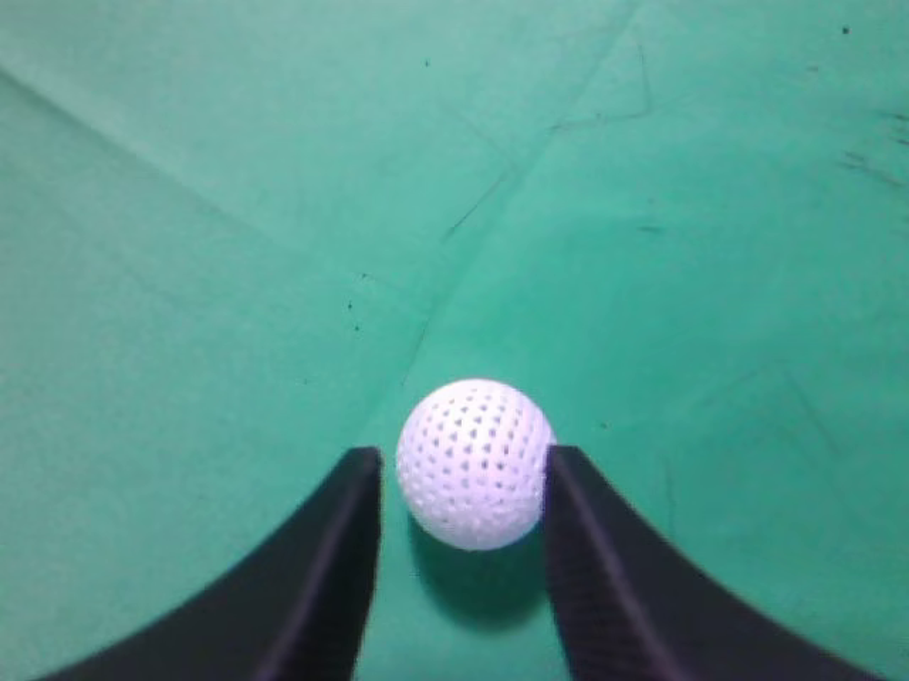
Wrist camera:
### My fingers vs the ball: how far apart, left to right? Give it in mm.
2 millimeters right.

### if the hand moves 54 millimeters straight ahead, does it still fall short of the ball
(Y/N)
N.

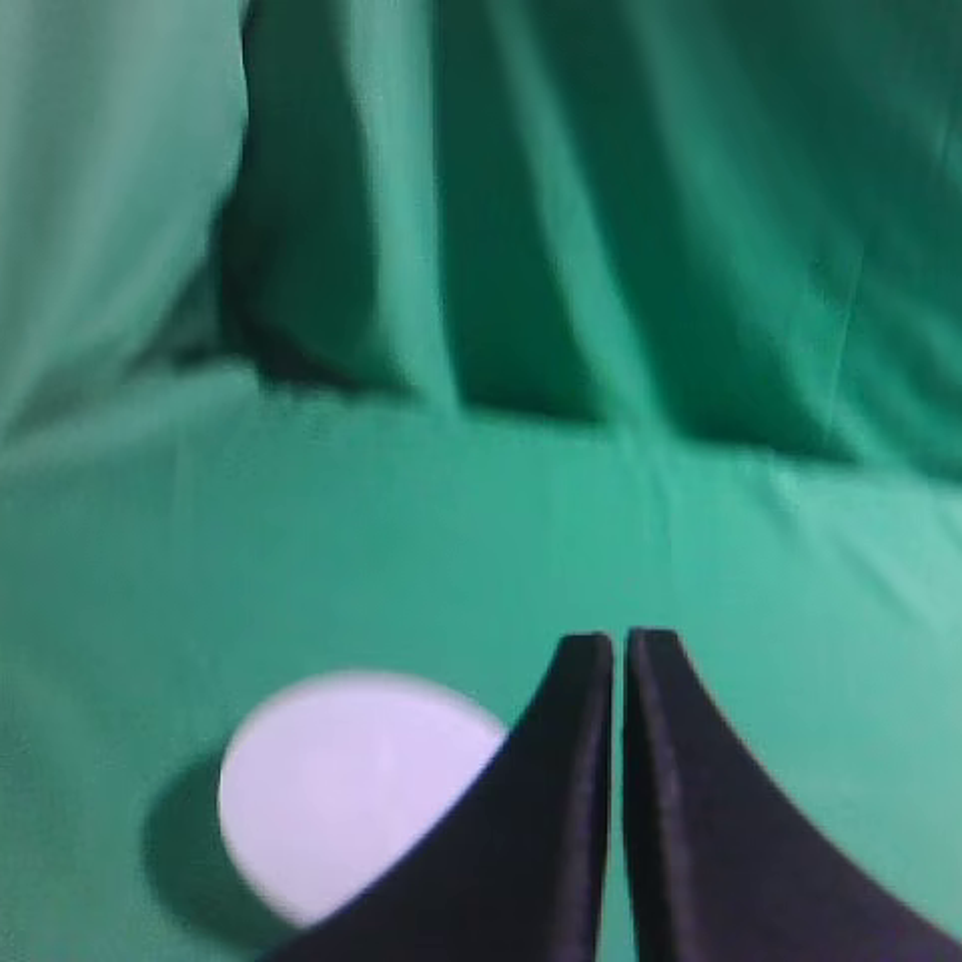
### My fingers vs the round white plate at pixel [351, 762]: how far apart, left to right? Give it in mm.
99 millimeters left.

### if the hand moves 500 millimeters straight ahead, does it still fall short of the round white plate at pixel [351, 762]
(Y/N)
N.

